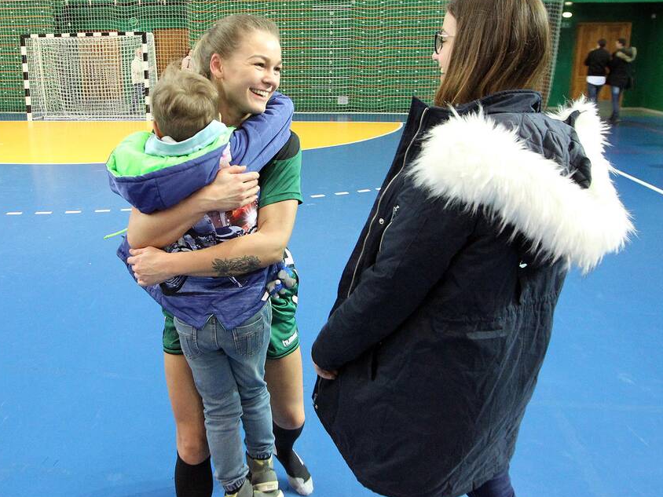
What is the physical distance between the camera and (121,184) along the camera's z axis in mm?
1293

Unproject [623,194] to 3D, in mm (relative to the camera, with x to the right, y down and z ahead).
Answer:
(3213, -595, 6218)

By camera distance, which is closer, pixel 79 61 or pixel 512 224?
pixel 512 224

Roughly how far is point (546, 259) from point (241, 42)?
97 centimetres

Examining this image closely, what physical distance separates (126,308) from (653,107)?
1608cm

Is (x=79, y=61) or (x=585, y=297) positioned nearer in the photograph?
(x=585, y=297)

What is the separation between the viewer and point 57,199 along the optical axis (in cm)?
582

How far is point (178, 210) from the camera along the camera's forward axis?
1.34 metres

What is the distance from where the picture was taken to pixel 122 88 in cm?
1387

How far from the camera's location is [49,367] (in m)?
2.75

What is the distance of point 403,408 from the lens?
1.17 m

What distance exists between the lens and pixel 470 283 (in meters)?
1.05

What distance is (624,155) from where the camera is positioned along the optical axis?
8.62 metres

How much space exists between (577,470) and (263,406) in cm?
126

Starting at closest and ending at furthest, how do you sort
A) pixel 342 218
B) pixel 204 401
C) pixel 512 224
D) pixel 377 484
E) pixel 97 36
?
pixel 512 224, pixel 377 484, pixel 204 401, pixel 342 218, pixel 97 36

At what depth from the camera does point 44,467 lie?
6.84 feet

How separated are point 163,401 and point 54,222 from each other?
3.22m

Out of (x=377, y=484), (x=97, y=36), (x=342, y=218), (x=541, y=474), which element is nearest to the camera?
(x=377, y=484)

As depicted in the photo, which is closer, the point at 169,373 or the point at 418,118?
the point at 418,118

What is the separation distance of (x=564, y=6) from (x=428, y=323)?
1651cm

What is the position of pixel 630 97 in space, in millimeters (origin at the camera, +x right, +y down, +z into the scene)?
(8542, -4306, 16203)

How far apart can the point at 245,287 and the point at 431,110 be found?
2.23ft

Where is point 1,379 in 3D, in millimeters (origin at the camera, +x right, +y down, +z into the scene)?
(-1571, 624, 2642)
